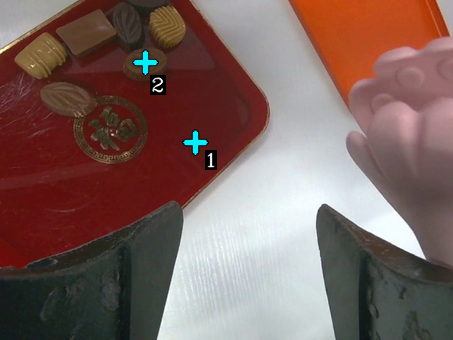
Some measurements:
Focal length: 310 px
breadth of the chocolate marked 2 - 34 millimetres.
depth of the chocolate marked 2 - 249 millimetres.
